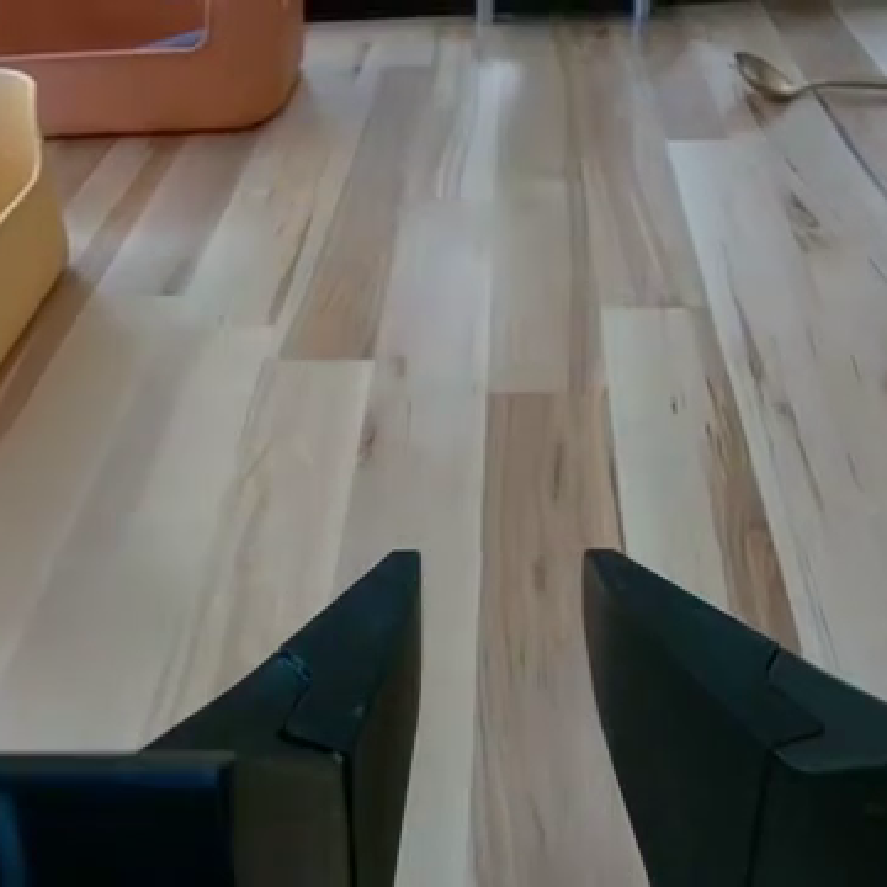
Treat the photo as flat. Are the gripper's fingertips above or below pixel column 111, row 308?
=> In the photo, the gripper's fingertips are below pixel column 111, row 308.
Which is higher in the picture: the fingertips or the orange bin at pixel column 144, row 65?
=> In the picture, the orange bin at pixel column 144, row 65 appears higher than the fingertips.
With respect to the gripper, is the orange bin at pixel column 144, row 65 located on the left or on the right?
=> Measured against the claw, the orange bin at pixel column 144, row 65 lies left.
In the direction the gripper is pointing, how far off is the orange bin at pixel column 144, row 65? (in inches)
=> Along where the gripper points, the separation between its tips and the orange bin at pixel column 144, row 65 is 14.6 inches.
